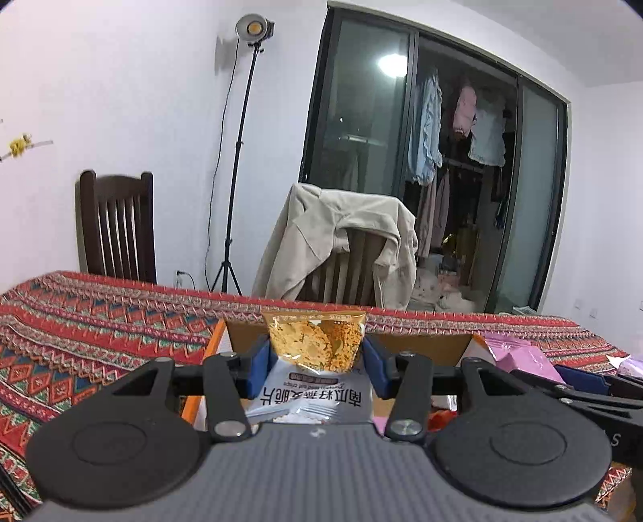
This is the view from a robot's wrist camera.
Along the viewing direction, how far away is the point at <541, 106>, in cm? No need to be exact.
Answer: 182 cm
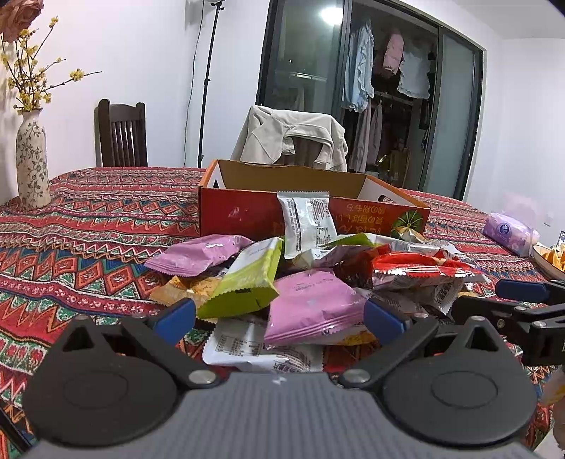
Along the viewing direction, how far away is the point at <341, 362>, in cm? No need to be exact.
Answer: 17 cm
